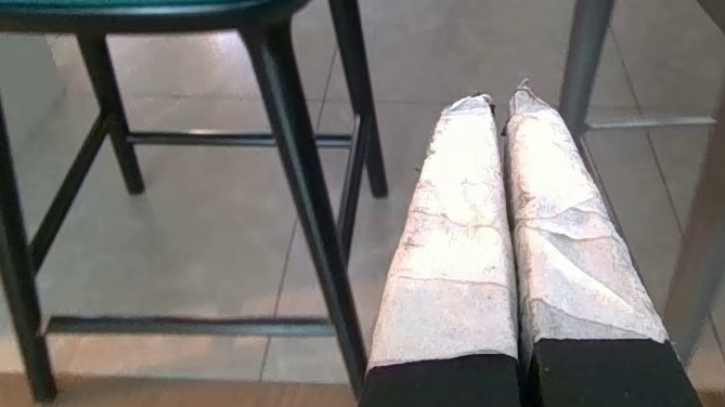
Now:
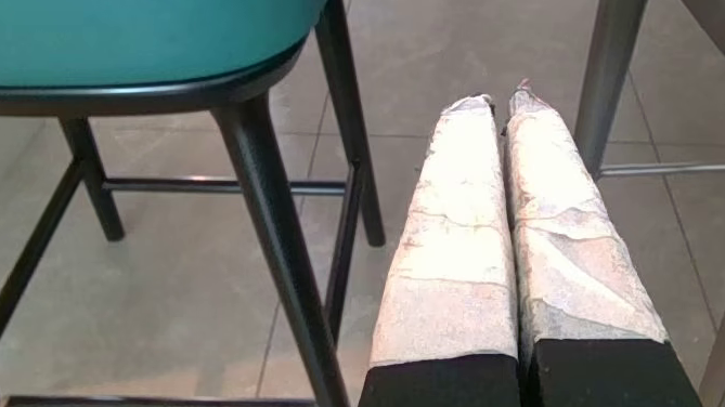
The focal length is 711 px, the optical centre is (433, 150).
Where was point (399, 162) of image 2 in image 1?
[401, 127]
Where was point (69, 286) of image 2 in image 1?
[95, 234]
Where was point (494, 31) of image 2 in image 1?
[489, 8]
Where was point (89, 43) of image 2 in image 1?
out of view
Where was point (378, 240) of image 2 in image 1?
[382, 193]
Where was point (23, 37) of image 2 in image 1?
out of view
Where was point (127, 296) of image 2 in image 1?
[149, 242]
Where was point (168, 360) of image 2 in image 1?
[189, 297]
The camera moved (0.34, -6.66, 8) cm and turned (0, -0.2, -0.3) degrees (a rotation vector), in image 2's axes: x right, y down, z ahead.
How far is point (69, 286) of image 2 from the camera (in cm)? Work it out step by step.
Match in image 1: (95, 234)
Lens distortion: small
Without the rotation = (95, 234) rotated by (0, 0.2, 0.3) degrees = (98, 232)
Disparity in y = 232 - 286 = -54 px
Pixels from centre = 232 - 150 = 82 px
Depth = (focal length * move down - pixels from centre * move ahead) / disparity = (711 * (-6.66) - 82 * 8) / (-54) = (-4735.26 - 656) / (-54) = -5391.26 / (-54) = 99.8 cm
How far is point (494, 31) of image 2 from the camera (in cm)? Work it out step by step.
Match in image 1: (489, 8)
Lens distortion: small
Without the rotation = (489, 8) rotated by (0, 0.2, 0.3) degrees = (492, 8)
Disparity in y = 8 - 31 = -23 px
Pixels from centre = 8 - 150 = -142 px
Depth = (focal length * move down - pixels from centre * move ahead) / disparity = (711 * (-6.66) - (-142) * 8) / (-23) = (-4735.26 - (-1136)) / (-23) = -3599.26 / (-23) = 156.5 cm
